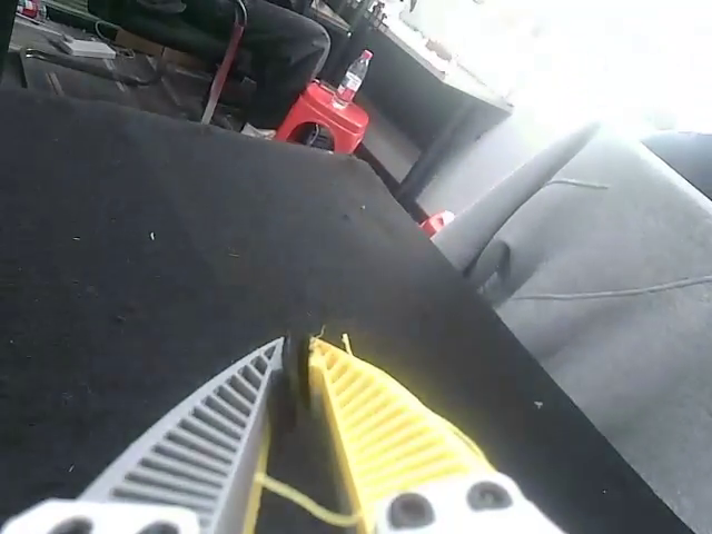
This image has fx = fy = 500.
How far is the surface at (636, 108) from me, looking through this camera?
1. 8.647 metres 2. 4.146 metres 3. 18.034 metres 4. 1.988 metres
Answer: 4.
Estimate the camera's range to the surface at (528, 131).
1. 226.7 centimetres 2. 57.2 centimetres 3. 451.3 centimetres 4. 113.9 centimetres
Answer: 1.
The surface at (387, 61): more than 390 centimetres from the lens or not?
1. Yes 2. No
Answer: 2.
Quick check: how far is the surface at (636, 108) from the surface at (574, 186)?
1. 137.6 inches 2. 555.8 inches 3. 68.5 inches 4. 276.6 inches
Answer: 3.
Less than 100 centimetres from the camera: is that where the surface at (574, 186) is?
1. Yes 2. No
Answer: 1.
